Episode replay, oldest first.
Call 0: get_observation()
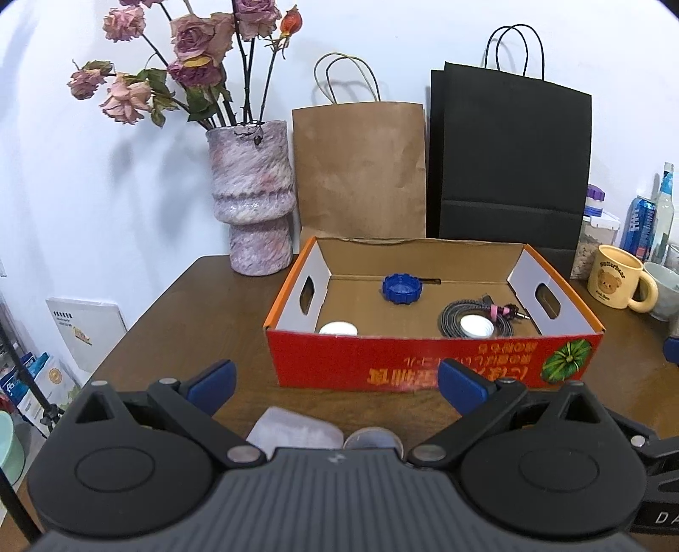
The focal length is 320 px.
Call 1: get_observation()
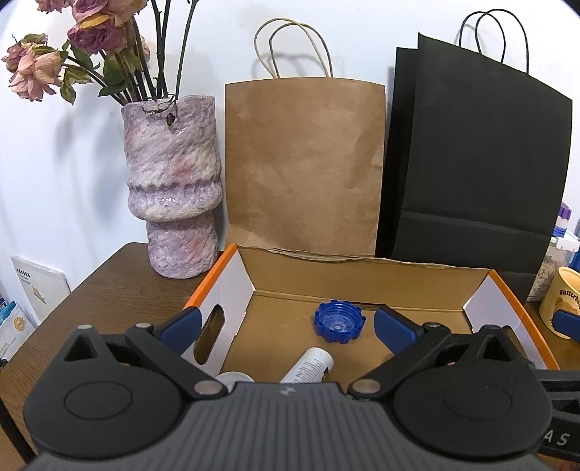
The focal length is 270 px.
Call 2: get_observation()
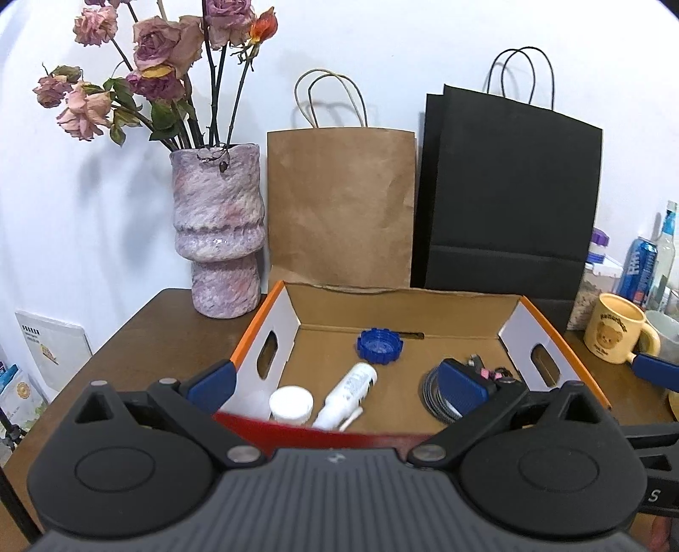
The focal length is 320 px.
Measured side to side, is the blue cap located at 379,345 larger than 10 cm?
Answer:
no
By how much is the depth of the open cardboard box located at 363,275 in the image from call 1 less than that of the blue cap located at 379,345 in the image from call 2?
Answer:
5.8 cm
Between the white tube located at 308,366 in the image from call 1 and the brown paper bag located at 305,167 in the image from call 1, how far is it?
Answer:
approximately 21.9 cm
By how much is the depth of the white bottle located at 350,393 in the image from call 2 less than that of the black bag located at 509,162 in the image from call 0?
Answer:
10.2 cm
